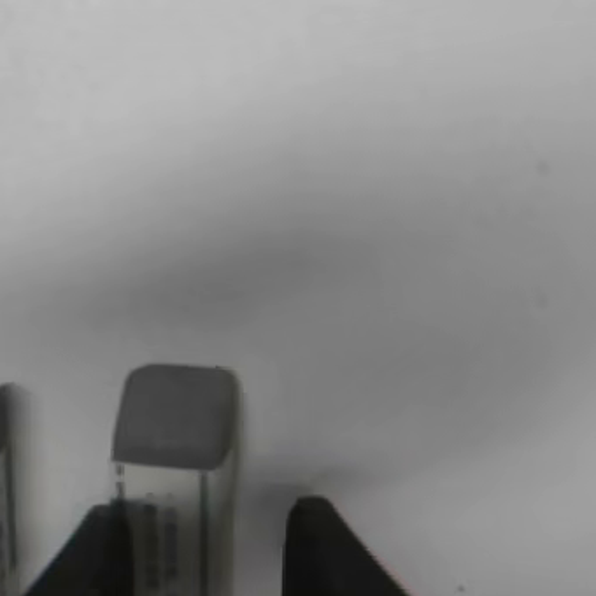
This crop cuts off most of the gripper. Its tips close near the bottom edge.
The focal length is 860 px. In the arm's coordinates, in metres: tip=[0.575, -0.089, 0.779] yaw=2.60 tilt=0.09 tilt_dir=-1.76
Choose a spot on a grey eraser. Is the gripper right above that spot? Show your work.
Grey eraser: pixel (176, 581)
Going straight down, the gripper lands at: (210, 568)
Gap right in the image: about -0.005 m
Gap up in the image: about -0.001 m
Image right, in the arm's axes = (cos(yaw), sin(yaw)) = (cos(2.60), sin(2.60)) = (-0.857, 0.516)
Image up, in the arm's axes = (-sin(yaw), cos(yaw)) = (-0.516, -0.857)
Move = gap right * image right + gap up * image up = -0.005 * (-0.857, 0.516) + (-0.001) * (-0.516, -0.857) = (0.005, -0.002) m
Target = tip + move = (0.575, -0.089) + (0.005, -0.002) = (0.580, -0.091) m
Length of the move = sqrt(0.005^2 + (-0.002)^2) = 0.005 m
Lined up (within 0.02 m)? 0.005 < 0.02, so yes
